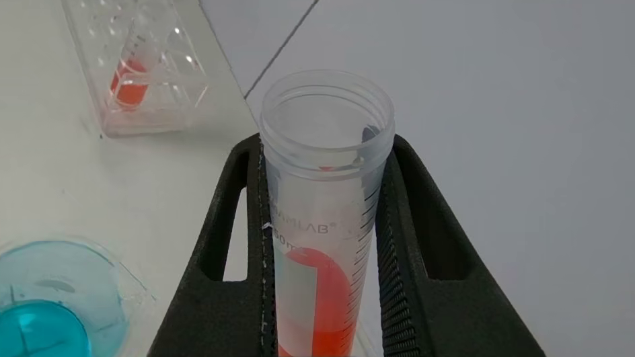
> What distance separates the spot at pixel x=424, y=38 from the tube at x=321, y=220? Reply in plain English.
The direct distance between the spot at pixel x=424, y=38 and the tube at x=321, y=220 works out to 27.5 cm.
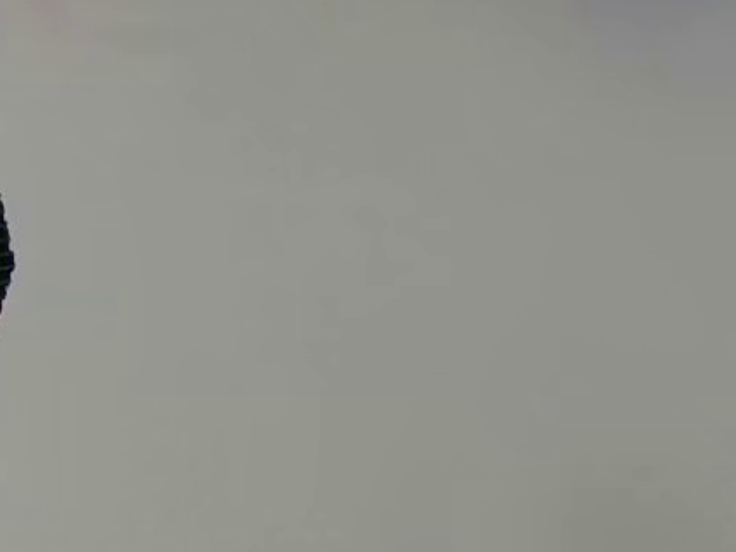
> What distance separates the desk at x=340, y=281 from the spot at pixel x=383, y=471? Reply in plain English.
The direct distance between the desk at x=340, y=281 and the spot at pixel x=383, y=471 works out to 7.3 cm.
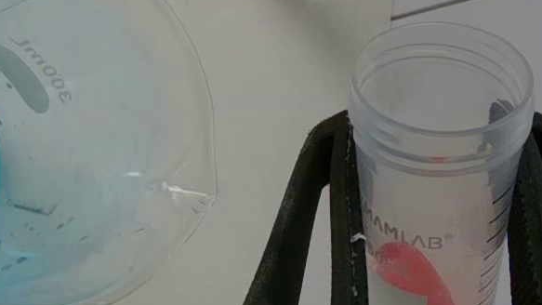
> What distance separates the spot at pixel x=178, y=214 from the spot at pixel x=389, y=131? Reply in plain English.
The direct distance between the spot at pixel x=178, y=214 and the spot at pixel x=389, y=131 works out to 6.4 cm.
